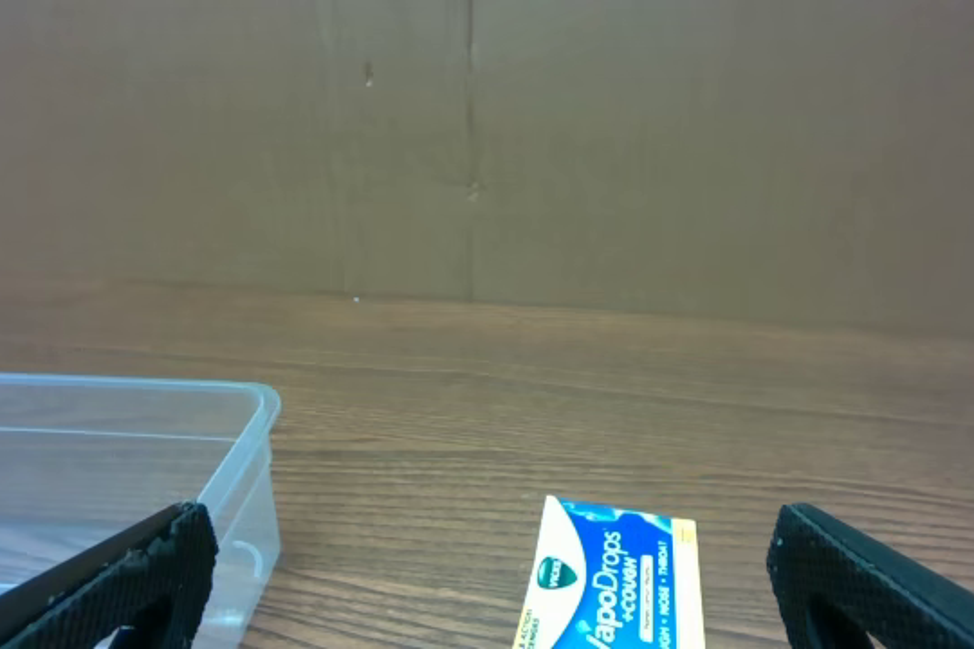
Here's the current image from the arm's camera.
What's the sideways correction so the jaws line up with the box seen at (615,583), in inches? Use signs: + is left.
-2.4

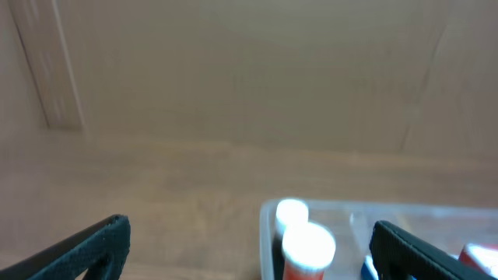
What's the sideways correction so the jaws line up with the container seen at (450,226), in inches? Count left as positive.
-12.4

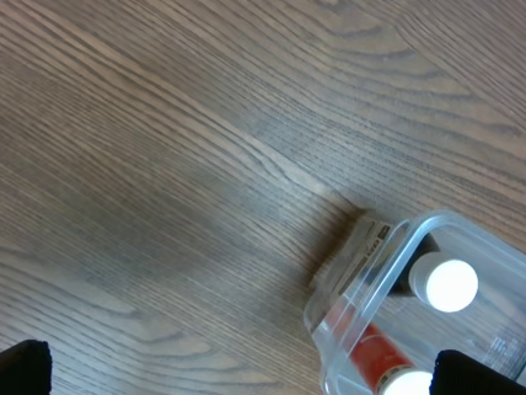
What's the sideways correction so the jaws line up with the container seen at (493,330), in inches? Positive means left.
-8.9

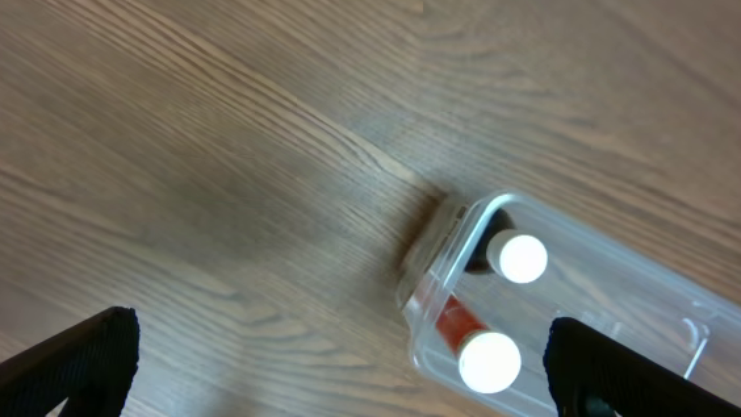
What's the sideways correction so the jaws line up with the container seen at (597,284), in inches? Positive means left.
-9.3

